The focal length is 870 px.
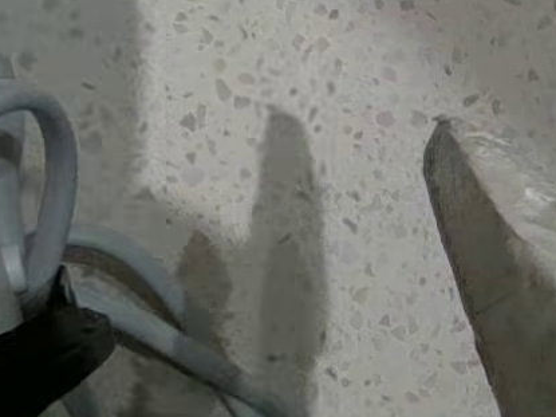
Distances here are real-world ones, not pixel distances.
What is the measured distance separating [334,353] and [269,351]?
0.02m

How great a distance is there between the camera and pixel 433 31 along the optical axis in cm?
21.4

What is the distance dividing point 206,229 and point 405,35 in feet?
0.21

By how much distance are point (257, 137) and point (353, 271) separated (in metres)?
0.04

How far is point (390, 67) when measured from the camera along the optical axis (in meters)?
0.21

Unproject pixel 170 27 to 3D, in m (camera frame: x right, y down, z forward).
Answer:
(-0.024, -0.040, 0.188)

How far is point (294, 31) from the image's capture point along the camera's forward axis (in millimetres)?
200

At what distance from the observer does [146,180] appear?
188mm

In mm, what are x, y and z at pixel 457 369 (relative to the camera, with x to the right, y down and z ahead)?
(42, 39, 225)

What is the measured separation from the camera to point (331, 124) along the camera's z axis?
0.20m

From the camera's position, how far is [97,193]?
0.18 meters

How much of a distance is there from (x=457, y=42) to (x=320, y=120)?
3.9cm

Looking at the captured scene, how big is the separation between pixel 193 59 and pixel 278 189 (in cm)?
3.5

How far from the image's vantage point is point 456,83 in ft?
0.71

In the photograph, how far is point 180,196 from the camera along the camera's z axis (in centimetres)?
19.1

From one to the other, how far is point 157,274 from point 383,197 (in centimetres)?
5.8

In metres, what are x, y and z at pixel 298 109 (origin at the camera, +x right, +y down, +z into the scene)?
(0.004, -0.023, 0.201)

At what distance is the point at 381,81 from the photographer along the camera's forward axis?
0.687 feet
